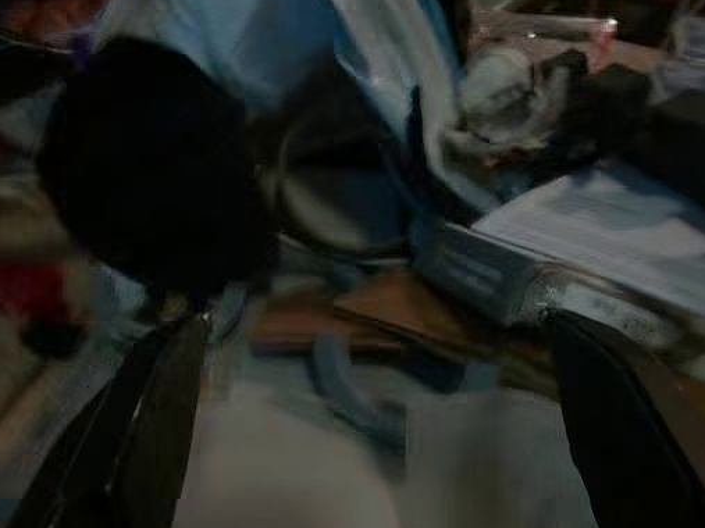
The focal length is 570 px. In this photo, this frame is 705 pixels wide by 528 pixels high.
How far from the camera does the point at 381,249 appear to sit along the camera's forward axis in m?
0.235

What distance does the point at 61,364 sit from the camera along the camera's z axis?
20.5 cm

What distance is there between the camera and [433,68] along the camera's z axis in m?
0.220

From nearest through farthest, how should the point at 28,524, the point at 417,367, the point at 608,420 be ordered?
1. the point at 28,524
2. the point at 608,420
3. the point at 417,367

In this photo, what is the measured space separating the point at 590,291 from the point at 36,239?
0.231 metres

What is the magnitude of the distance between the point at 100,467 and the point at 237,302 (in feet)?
0.477

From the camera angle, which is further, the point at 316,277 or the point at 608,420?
the point at 316,277

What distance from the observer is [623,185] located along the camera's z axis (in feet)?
0.747

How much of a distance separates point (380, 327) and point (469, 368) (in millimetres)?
33

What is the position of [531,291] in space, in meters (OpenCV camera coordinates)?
(0.057, 0.009, 0.184)

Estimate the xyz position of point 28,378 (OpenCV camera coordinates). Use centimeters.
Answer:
(-11.6, 4.1, 20.0)

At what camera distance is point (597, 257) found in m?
0.187

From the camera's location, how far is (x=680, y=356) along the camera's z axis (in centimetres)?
17.7

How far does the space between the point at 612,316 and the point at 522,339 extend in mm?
28

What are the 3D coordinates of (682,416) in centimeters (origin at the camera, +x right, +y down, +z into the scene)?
(4.3, 2.0, 7.6)

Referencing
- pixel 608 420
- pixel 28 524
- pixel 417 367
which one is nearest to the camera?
pixel 28 524

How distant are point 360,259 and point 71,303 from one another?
117 mm

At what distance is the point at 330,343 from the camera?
0.193m

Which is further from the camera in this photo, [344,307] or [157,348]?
[344,307]

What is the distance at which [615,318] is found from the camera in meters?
0.178

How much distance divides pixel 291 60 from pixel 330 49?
0.052 ft

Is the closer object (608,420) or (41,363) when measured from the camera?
(608,420)

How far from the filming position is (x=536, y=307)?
18.5cm
